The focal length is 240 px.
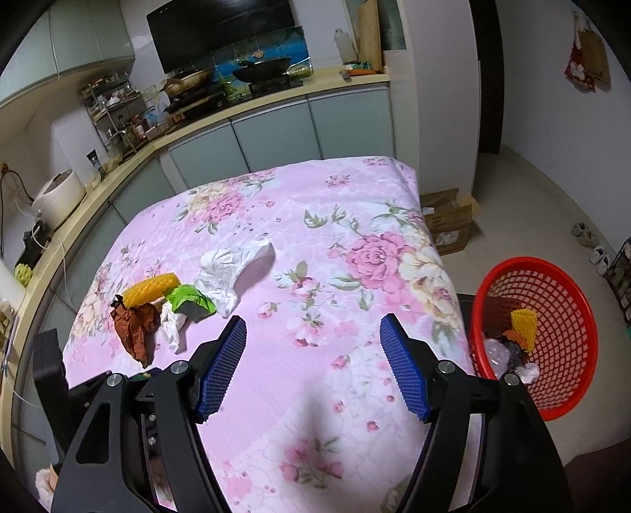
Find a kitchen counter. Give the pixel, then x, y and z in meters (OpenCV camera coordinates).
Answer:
(276, 99), at (-0.159, -0.699, 0.888)

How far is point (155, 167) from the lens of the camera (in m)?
0.962

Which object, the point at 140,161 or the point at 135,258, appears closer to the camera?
the point at 135,258

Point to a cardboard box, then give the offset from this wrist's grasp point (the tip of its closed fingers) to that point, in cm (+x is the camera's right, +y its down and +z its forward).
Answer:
(450,221), offset (58.6, -19.8, 78.6)

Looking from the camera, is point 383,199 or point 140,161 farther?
point 140,161

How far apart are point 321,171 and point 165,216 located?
13.37 inches

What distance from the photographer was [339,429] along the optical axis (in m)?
0.153

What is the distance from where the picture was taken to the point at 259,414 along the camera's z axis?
0.175 metres

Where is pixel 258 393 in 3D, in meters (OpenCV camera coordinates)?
(-0.049, 0.120, 0.190)

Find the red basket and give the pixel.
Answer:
(532,261)

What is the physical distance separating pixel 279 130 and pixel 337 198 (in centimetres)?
83.0

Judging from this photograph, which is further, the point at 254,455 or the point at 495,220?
the point at 495,220

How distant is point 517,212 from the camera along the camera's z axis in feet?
3.628

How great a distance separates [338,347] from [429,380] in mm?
142

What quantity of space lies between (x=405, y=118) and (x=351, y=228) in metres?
0.854

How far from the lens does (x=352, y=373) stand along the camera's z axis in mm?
186

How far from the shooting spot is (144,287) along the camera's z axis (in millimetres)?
238

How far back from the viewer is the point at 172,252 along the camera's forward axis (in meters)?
0.366

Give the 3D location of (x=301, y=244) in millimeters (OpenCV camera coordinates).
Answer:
(-14, -18, 304)

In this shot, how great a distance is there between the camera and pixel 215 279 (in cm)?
26.5
